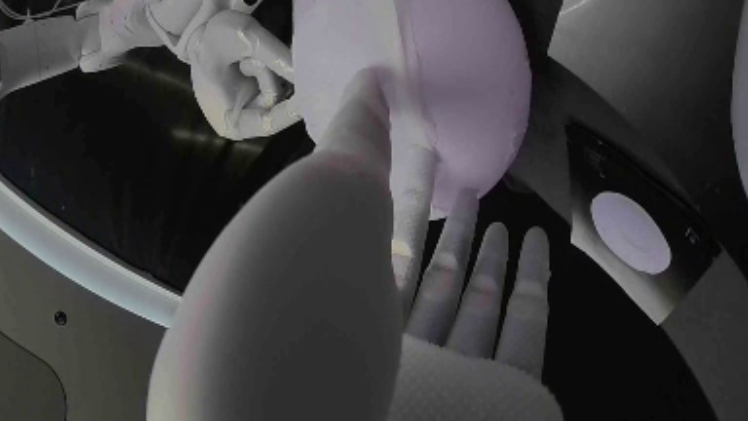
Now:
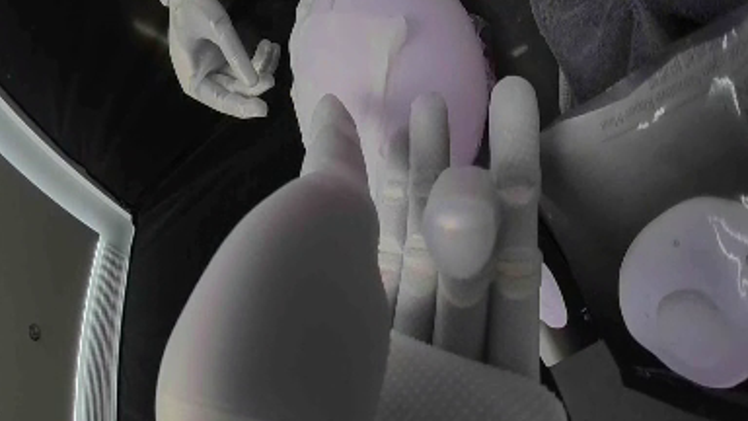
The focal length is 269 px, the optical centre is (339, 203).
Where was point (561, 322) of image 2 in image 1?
[665, 262]
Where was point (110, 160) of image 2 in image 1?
[174, 260]
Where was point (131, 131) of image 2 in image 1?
[188, 228]
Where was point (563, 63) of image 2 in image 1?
out of view
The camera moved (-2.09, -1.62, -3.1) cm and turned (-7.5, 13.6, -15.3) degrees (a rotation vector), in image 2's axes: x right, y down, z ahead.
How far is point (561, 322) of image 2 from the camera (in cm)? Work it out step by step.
Match in image 1: (665, 262)
Lens distortion: too large to triangulate
Estimated depth ≈ 20.0 cm
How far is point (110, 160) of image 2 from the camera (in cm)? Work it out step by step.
Match in image 1: (174, 260)
Lens distortion: too large to triangulate
Estimated depth ≈ 129.1 cm
